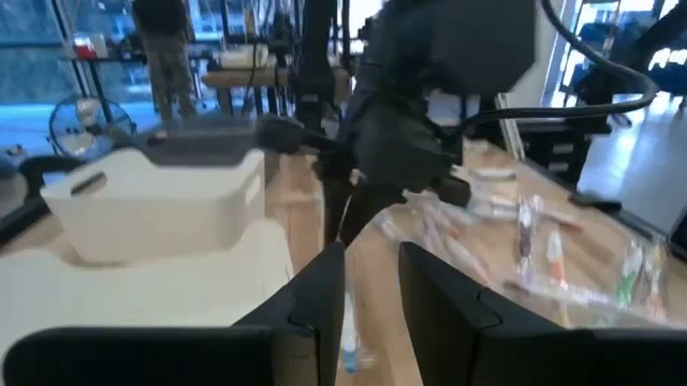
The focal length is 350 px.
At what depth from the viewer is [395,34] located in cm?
23.3

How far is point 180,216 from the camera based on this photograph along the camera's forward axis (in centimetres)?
31.8

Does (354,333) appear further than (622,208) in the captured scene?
No

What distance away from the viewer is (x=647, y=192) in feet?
7.694

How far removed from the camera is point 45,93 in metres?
3.734

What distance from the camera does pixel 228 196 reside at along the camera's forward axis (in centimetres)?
31.8

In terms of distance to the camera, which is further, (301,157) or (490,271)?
(301,157)

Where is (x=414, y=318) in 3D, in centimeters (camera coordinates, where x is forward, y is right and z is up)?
(8.9, 1.8, -3.2)

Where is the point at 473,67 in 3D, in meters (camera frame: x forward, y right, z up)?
(0.185, 0.069, 0.069)

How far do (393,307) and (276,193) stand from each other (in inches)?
10.77

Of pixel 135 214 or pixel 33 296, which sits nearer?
pixel 33 296

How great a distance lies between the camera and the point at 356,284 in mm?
326

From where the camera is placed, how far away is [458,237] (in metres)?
0.391

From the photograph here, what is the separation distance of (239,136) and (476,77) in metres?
0.537

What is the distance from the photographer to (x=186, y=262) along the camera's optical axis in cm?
26.9

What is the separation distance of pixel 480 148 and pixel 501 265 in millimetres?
367

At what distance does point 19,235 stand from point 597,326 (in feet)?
1.972

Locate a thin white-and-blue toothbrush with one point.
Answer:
(346, 335)
